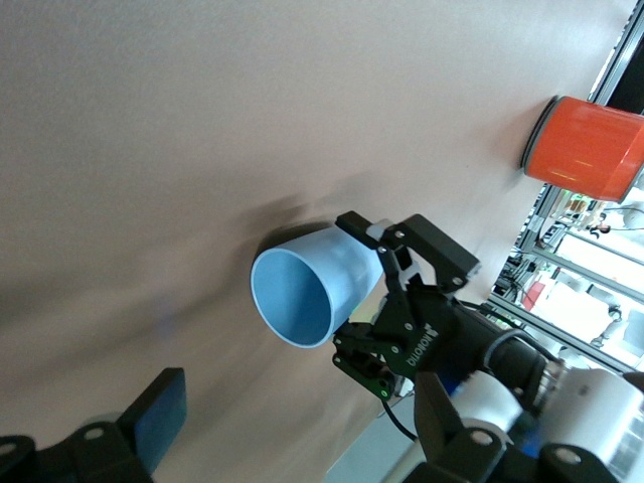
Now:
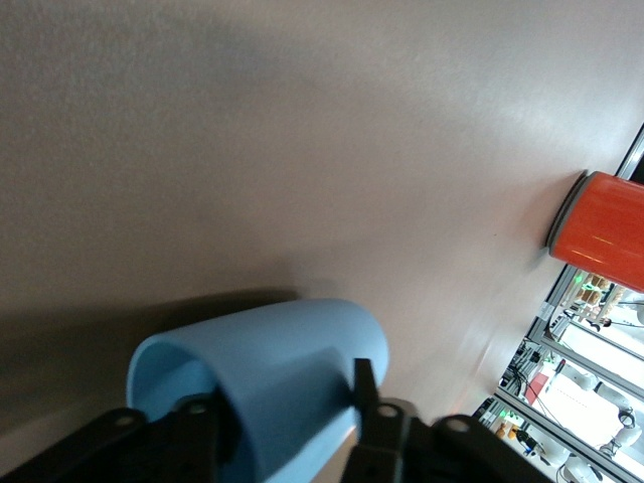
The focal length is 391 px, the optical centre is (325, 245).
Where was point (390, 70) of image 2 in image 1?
[376, 78]
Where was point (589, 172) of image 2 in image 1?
[558, 97]
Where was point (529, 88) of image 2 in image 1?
[484, 51]
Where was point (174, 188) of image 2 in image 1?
[268, 173]
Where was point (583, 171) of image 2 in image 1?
[552, 97]
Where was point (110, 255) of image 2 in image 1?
[242, 210]
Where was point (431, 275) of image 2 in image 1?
[417, 202]
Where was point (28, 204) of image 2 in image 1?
[216, 191]
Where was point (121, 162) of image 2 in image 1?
[248, 165]
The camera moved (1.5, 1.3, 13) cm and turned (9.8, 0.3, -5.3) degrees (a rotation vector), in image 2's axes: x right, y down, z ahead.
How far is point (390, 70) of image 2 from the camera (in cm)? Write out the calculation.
Same point in image 1: (376, 78)
Lens distortion: small
Corrected for the turn = (376, 78) rotated by (-9.8, -0.3, 5.3) degrees = (383, 157)
Parallax in y = 157 - 70 = 87 px
Pixels from centre = 157 - 245 = -88 px
Depth = (focal length · move down - pixels from centre · move ahead) / parallax = (391 · 1.3 - (-88) · 13) / 87 = (508.3 - (-1144)) / 87 = 1652.3 / 87 = 19.0 cm
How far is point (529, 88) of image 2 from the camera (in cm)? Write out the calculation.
Same point in image 1: (484, 51)
Lens distortion: small
Corrected for the turn = (484, 51) rotated by (-9.8, -0.3, 5.3) degrees = (485, 143)
Parallax in y = 143 - 88 = 55 px
Pixels from centre = 143 - 245 = -102 px
Depth = (focal length · move down - pixels from centre · move ahead) / parallax = (391 · 1.3 - (-102) · 13) / 55 = (508.3 - (-1326)) / 55 = 1834.3 / 55 = 33.4 cm
